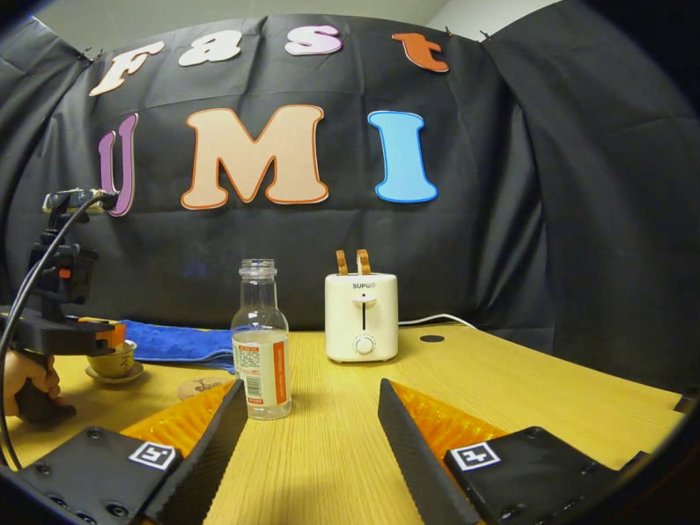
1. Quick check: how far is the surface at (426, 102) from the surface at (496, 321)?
773 millimeters
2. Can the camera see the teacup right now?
yes
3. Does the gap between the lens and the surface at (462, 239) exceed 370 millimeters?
yes
